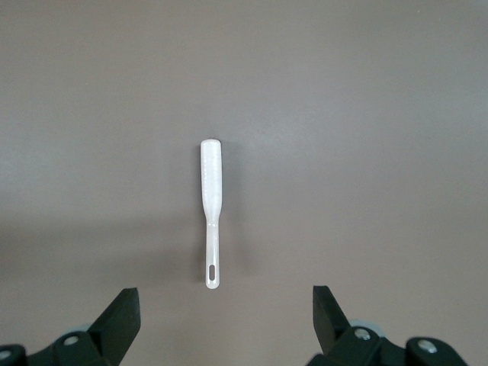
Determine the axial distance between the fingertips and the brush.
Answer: roughly 40.1 cm
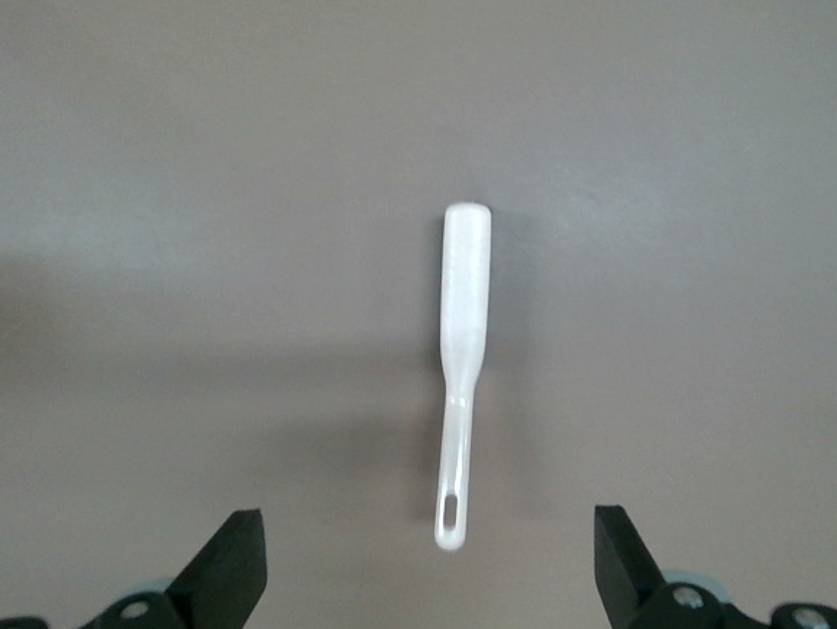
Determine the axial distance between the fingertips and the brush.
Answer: roughly 30.4 cm
